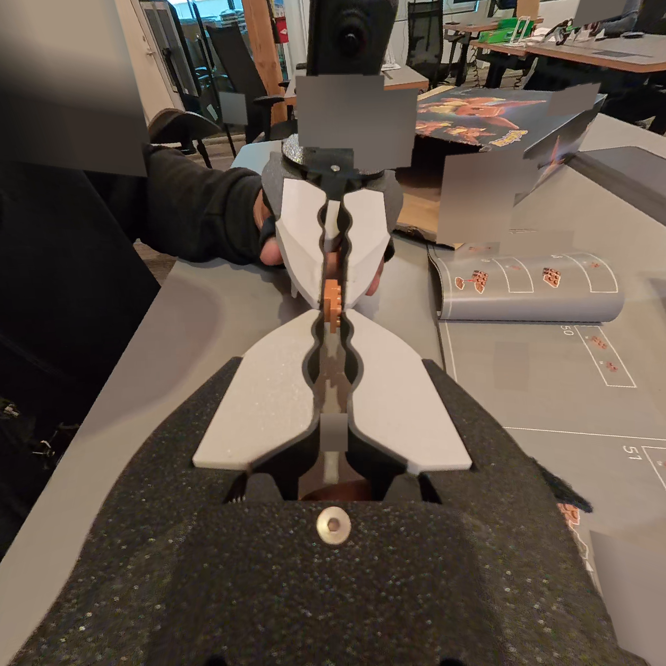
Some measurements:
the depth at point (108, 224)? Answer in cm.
24.9 cm
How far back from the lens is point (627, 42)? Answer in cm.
187.2 cm
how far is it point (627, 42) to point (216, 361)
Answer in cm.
329.2 cm
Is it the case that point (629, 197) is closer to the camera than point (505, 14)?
yes
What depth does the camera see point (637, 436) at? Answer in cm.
16.9 cm
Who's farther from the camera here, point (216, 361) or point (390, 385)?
point (216, 361)
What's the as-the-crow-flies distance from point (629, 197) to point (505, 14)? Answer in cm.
624.2 cm
